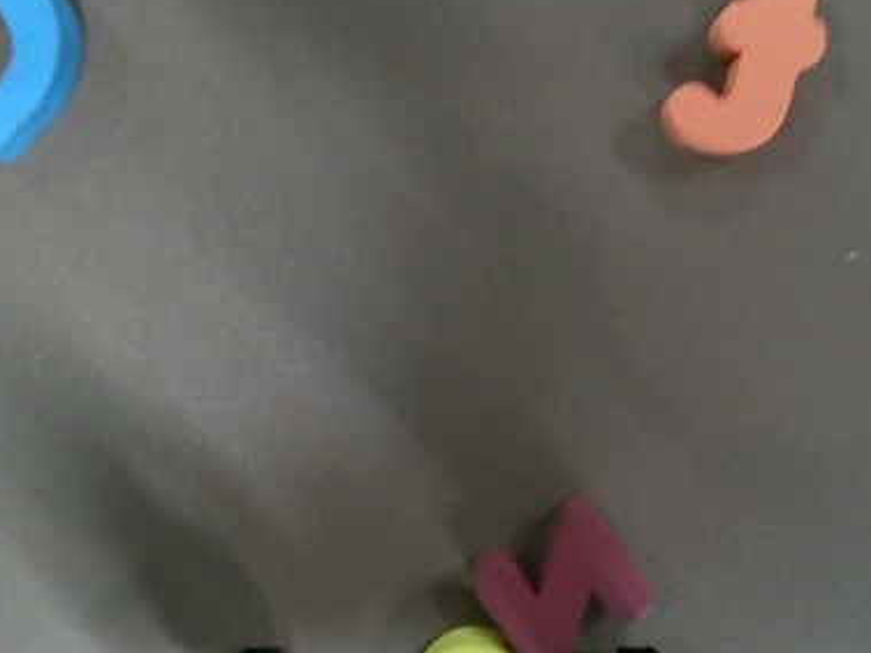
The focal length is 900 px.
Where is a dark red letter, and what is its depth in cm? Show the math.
Location: (561, 584)
Edge pixels: (499, 626), (622, 544)
Span in pixels = sqrt((622 - 499)^2 + (626 - 544)^2) = 148 px
Physical span: about 2.5 cm
Depth = focal length * physical span / span in pixels = 900 * 2.5 / 148 = 15.2 cm
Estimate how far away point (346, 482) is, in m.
0.152
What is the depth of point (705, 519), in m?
0.154
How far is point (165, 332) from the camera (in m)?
0.148
